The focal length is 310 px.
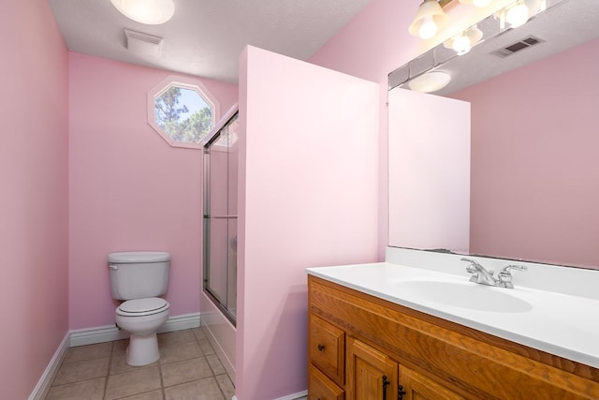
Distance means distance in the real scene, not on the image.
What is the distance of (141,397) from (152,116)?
228 centimetres

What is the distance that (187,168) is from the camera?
119 inches

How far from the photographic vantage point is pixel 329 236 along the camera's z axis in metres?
1.79

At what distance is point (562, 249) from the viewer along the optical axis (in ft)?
3.67

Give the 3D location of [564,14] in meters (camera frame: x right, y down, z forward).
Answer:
(0.99, -0.69, 1.15)

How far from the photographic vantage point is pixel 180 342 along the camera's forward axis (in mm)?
2660

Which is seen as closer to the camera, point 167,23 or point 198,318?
point 167,23

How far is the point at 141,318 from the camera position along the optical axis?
221 cm

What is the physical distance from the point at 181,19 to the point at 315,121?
1321 mm

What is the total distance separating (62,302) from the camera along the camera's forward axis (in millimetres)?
2402

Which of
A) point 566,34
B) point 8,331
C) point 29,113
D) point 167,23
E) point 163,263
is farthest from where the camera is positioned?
point 163,263

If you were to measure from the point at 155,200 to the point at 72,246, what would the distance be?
75 centimetres

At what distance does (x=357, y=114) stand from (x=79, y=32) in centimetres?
222

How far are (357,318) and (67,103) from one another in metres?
2.87

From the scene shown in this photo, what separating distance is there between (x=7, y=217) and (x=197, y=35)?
176 centimetres

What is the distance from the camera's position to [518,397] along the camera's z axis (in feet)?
2.29

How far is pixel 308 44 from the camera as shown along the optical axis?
251 cm

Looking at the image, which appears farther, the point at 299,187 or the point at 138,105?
the point at 138,105

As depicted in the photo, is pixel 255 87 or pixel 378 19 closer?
pixel 255 87

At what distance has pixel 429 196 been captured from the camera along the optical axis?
1.69 meters

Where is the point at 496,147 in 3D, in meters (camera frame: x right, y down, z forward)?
(0.87, -0.23, 1.35)

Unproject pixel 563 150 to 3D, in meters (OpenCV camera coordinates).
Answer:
(0.97, -0.18, 1.13)

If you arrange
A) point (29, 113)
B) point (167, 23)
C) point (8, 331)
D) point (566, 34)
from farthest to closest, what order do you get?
point (167, 23), point (29, 113), point (8, 331), point (566, 34)
